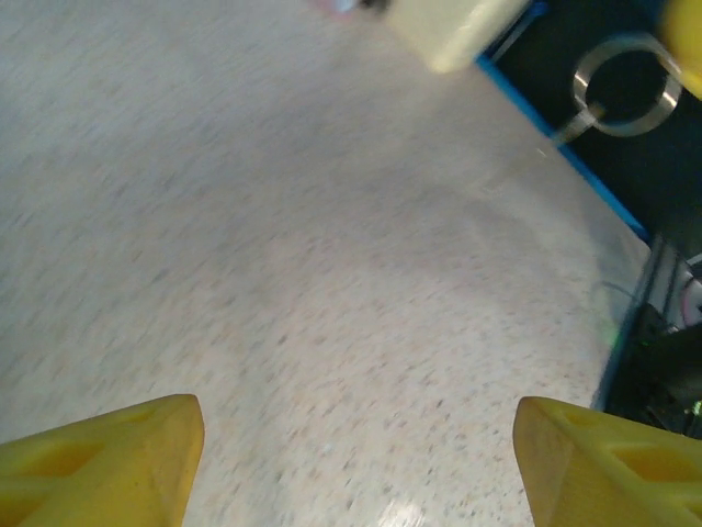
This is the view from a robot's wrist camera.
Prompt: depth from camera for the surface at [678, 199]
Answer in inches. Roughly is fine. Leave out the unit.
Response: 24

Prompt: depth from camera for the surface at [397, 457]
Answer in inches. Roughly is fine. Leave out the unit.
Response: 9

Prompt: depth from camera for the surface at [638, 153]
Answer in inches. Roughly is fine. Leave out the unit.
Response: 24

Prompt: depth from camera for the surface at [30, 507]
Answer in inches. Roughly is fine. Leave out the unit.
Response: 2

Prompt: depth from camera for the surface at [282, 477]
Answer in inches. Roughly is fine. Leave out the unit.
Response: 8

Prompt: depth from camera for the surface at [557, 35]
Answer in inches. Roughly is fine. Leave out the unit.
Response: 24

